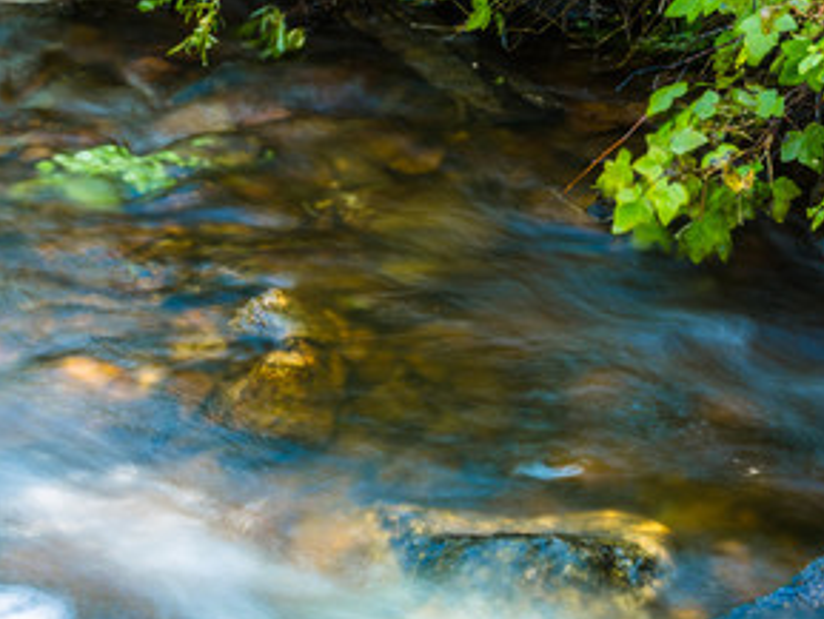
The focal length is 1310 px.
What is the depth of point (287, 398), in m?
3.598
